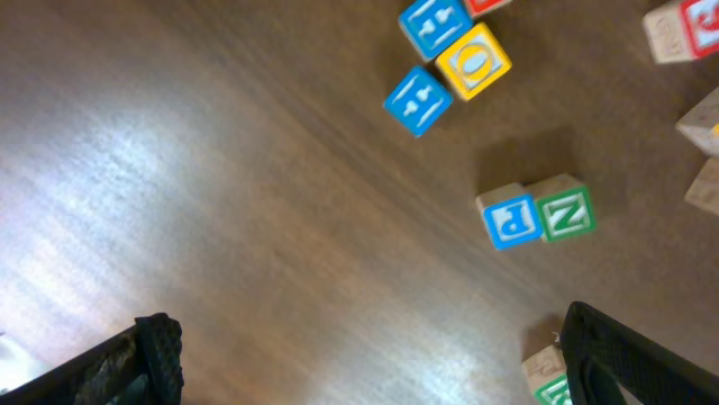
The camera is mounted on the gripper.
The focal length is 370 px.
Operator: In the gripper's frame, where vertically is the blue-faced wooden letter cube @ (418, 101) compared with the gripper's line of pointing?
Robot: Estimate: 3.1cm up.
Operator: sideways + vertical offset from gripper axis to the yellow-faced cube @ (473, 62)
Robot: The offset is 6.4cm to the right and 5.3cm up.
Operator: Can you confirm the blue-faced wooden letter cube @ (418, 101) lies to the right of the end effector?
Robot: yes
Operator: The green-faced wooden cube @ (560, 192) closer than 9.9cm to the fingertips?
Robot: no
Operator: Please report the left/right offset of the plain wooden cube @ (702, 195) from the gripper.
Robot: Around 21.3cm to the right.
